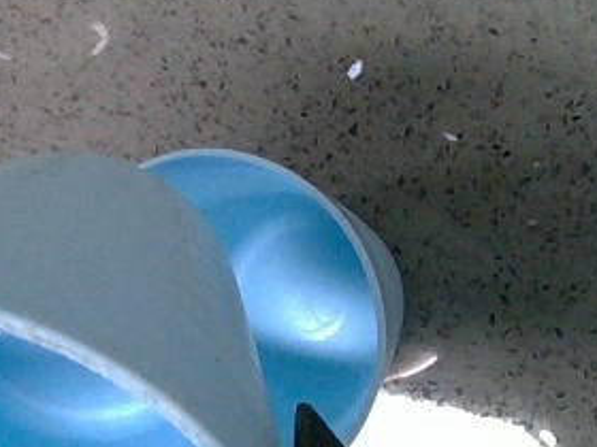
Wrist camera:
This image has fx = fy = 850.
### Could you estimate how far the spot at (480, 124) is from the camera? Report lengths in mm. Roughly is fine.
244 mm

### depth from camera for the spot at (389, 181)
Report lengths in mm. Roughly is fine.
251 mm

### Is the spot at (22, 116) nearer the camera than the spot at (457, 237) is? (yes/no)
no

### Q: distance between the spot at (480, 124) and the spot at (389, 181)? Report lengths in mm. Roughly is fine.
29 mm

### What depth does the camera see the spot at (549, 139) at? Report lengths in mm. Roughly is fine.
239 mm

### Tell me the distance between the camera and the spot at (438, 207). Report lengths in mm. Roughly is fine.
247 mm

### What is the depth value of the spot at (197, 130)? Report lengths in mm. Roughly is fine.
268 mm

